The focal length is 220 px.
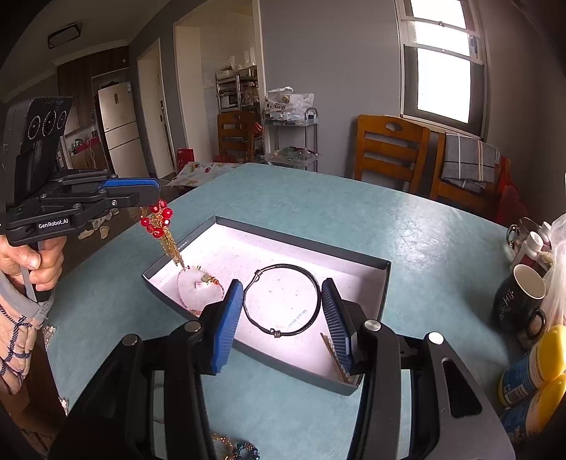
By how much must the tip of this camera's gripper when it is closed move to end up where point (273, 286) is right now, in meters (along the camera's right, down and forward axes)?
(-0.011, 0.036, 0.157)

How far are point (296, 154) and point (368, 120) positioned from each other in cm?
47.0

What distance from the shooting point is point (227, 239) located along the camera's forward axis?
0.378 metres

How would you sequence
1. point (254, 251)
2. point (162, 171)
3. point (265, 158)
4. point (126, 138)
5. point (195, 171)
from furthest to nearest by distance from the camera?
1. point (162, 171)
2. point (126, 138)
3. point (195, 171)
4. point (265, 158)
5. point (254, 251)

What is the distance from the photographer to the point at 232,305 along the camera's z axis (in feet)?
0.323

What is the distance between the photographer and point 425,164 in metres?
0.916

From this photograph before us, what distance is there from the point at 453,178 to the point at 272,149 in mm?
1238

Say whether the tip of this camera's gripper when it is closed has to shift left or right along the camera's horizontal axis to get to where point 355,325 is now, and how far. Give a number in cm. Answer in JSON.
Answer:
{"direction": "right", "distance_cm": 2.9}

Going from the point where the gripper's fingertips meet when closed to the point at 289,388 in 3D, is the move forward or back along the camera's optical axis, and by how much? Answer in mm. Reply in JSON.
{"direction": "forward", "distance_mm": 46}

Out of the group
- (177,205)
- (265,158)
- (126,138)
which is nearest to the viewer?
(177,205)

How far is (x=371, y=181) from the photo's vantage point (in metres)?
1.199

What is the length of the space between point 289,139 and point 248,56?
194.6 centimetres

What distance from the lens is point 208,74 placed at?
195.0 cm

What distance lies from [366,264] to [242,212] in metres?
0.282

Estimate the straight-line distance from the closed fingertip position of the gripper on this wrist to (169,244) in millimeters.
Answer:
126

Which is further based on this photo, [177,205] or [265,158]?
[265,158]

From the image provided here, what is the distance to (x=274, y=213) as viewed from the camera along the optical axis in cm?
44.7

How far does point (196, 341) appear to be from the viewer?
0.069 meters

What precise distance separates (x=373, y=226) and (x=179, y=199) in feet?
1.572

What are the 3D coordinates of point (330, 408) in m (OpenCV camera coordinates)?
(0.048, 0.168, 0.152)

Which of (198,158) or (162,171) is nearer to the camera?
(198,158)

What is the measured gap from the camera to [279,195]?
51.4cm

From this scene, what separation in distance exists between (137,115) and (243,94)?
1.768 meters

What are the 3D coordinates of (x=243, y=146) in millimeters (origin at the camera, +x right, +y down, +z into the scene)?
(-293, -683, 1627)

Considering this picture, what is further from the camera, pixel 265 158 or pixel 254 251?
pixel 265 158

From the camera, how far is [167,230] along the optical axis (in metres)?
0.182

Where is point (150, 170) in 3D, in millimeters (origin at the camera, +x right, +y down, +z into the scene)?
(-2116, -1001, 2982)
